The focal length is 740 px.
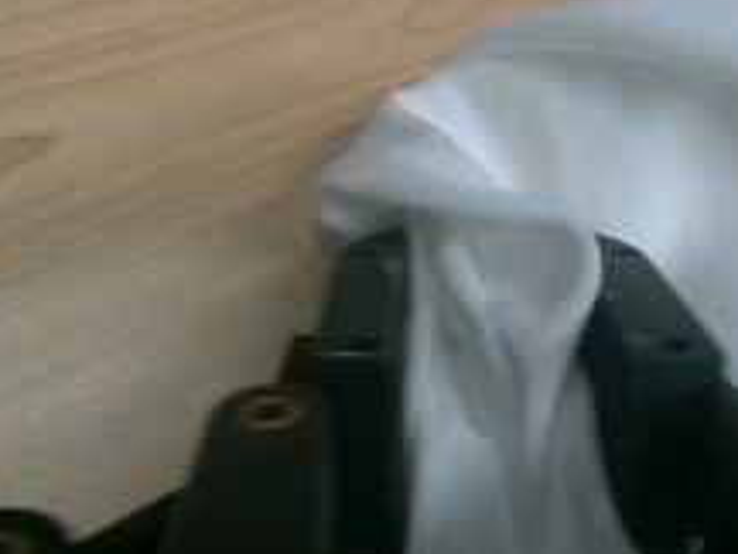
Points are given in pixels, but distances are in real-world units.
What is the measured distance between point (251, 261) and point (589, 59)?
0.062 metres

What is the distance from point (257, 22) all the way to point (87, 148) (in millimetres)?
37

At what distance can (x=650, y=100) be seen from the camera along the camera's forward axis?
0.115 meters

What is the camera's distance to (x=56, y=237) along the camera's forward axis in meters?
0.111

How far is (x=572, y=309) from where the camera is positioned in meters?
0.087

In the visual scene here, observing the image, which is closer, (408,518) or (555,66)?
(408,518)

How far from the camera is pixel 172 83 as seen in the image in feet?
0.407

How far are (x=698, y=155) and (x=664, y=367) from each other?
5.2 centimetres

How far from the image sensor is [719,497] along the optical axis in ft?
0.221

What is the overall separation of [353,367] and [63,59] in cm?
8.2

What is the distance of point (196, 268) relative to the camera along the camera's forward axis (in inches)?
4.39

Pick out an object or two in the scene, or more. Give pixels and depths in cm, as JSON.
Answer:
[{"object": "white cloth", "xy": [497, 360], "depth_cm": 8.9}]

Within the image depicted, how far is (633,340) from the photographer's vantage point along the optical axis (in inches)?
2.98

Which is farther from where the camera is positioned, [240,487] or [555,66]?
[555,66]

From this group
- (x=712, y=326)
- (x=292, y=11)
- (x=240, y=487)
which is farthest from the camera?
(x=292, y=11)

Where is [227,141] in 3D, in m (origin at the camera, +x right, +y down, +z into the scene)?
(-0.022, -0.022, 0.121)

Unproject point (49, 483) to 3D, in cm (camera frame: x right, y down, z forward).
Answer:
(-4.1, 2.6, 9.8)

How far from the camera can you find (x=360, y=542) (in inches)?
3.10
